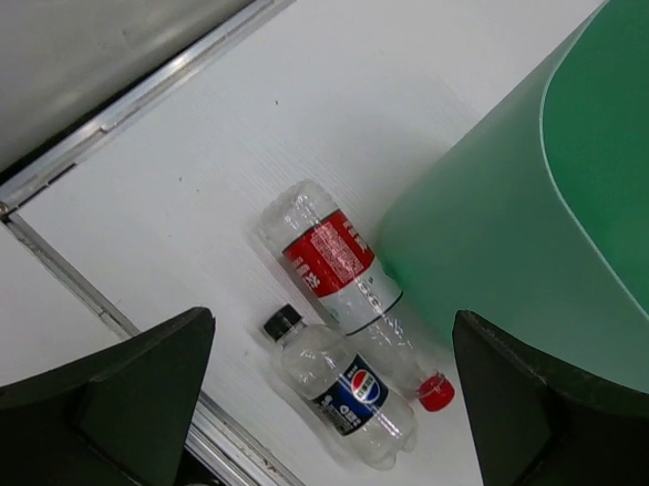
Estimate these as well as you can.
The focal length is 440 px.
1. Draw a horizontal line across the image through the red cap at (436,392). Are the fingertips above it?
yep
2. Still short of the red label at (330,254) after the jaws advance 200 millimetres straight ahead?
nope
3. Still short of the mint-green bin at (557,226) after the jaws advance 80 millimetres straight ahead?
nope
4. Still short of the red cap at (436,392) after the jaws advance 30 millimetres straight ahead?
yep
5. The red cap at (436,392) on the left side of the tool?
nope
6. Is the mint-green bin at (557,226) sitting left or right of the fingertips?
right
